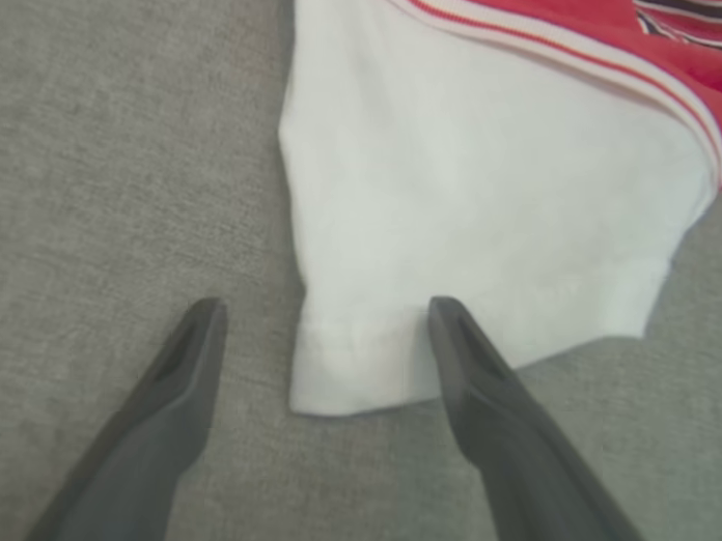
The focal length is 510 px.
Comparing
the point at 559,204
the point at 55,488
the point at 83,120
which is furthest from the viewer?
the point at 559,204

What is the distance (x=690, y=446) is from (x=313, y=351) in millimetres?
102

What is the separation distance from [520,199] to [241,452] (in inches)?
3.21

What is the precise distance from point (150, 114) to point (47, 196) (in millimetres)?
28

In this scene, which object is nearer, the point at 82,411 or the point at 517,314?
the point at 82,411

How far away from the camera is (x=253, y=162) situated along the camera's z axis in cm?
11.2

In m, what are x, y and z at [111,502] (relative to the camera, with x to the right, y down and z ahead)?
(-0.031, 0.028, 0.063)

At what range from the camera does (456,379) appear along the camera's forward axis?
3.40 inches

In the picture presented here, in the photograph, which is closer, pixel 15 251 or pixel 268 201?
pixel 15 251

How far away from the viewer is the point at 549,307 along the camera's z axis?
11.3cm

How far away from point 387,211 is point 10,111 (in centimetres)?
7.8

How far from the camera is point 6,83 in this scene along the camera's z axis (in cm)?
9.7

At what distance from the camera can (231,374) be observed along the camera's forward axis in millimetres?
95

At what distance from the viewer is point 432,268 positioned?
11.2cm

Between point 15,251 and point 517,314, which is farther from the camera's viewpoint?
point 517,314

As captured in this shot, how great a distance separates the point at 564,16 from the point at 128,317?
150 millimetres

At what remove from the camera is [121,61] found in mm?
109

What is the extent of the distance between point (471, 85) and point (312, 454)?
0.096 m

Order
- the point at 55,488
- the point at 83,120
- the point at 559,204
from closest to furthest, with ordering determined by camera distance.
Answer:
the point at 55,488 → the point at 83,120 → the point at 559,204

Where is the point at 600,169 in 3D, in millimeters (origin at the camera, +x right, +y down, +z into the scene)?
(58, -25, 127)

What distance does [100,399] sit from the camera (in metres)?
0.085

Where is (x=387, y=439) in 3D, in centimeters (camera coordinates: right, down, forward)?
(0.5, 3.3, 10.3)

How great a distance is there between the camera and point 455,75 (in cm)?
13.2
